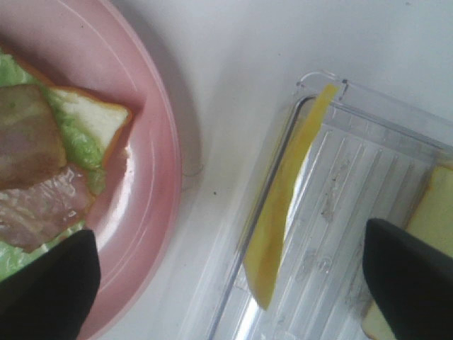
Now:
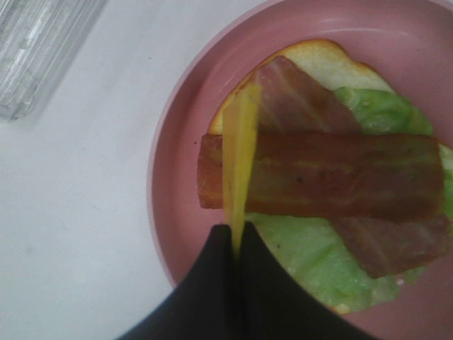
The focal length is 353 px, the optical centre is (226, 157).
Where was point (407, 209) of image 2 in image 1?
[30, 170]
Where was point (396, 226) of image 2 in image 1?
[29, 191]
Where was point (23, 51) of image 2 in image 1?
out of view
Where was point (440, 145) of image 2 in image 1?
[54, 90]
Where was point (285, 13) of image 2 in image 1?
out of view
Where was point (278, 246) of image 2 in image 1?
out of view
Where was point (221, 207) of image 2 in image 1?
out of view
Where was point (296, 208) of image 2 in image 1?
out of view
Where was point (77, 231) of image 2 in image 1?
out of view
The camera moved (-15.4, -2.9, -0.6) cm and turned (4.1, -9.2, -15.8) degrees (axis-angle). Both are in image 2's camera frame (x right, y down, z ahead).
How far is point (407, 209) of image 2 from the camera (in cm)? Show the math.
Match in image 1: (30, 170)
Lens distortion: small
Without the rotation = (30, 170) rotated by (-4.1, 9.2, 15.8) degrees = (98, 151)
Shift in x = 98 - 407 = -309 px
Pixels from centre = 98 - 226 = -128 px
Depth = (focal length × move right - pixels from centre × move ahead) / shift = (353 × (-15.4) - (-128) × (-0.6)) / (-309) = (-5436.2 - 76.8) / (-309) = -5513 / (-309) = 17.8 cm
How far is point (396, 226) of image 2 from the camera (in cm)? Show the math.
Match in image 1: (29, 191)
Lens distortion: small
Without the rotation = (29, 191) rotated by (-4.1, 9.2, 15.8) degrees = (92, 169)
Shift in x = 92 - 396 = -304 px
Pixels from centre = 92 - 226 = -134 px
Depth = (focal length × move right - pixels from centre × move ahead) / shift = (353 × (-15.4) - (-134) × (-0.6)) / (-304) = (-5436.2 - 80.4) / (-304) = -5516.6 / (-304) = 18.1 cm
